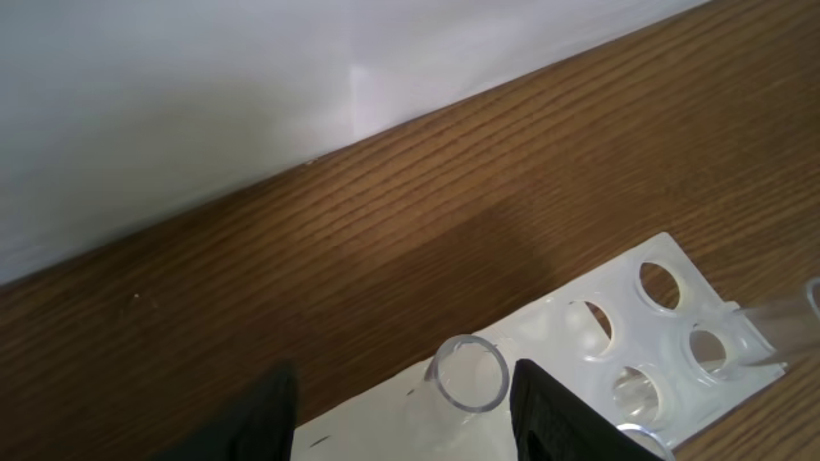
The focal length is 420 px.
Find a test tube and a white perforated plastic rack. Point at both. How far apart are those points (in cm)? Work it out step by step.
Test tube: at (459, 391), depth ≈ 12.0 cm
White perforated plastic rack: at (551, 333), depth ≈ 13.0 cm
Gap in the image plane ≈ 3.3 cm
Depth gap = 13.0 - 12.0 = 1.0 cm
Distance = sqrt(gap in the image plane^2 + depth gap^2) = sqrt(3.3^2 + 1.0^2) = 3.4 cm
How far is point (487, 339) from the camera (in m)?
0.127
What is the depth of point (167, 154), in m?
0.197
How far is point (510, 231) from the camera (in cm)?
24.3
